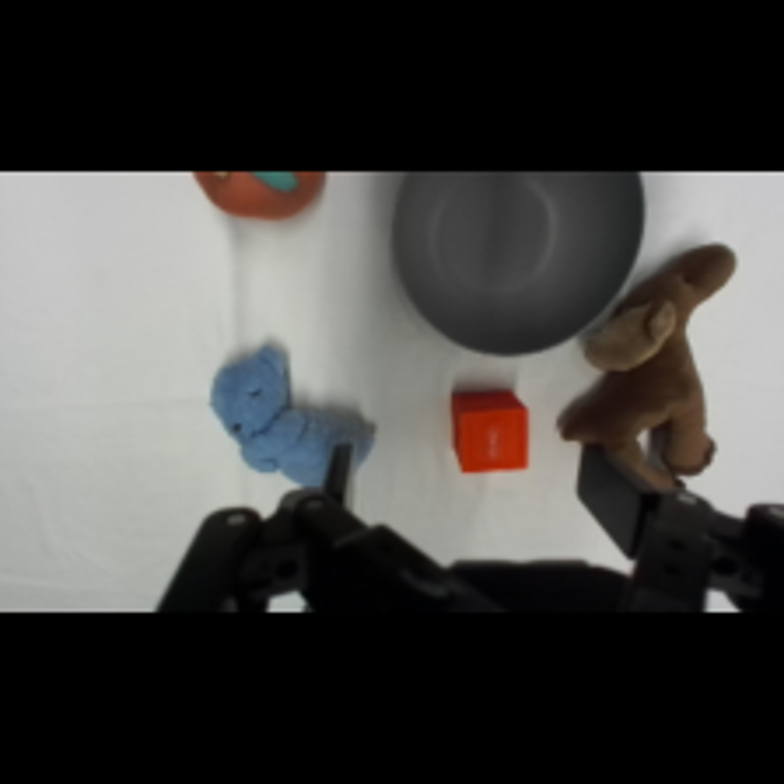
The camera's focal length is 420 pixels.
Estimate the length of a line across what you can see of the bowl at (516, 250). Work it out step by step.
True span: about 17.1 cm
Edge pixels: (397, 264), (631, 264)
Span in pixels = 631 - 397 = 234 px
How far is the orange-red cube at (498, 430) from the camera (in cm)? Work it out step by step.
True span: about 6.2 cm
Edge pixels: (453, 430), (526, 430)
Span in pixels = 526 - 453 = 73 px
Distance from the camera = focal length * true span / span in pixels = 420 * 6.2 / 73 = 35.7 cm
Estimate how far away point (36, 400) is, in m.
0.407
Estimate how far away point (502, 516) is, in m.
0.438
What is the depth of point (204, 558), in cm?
8.9
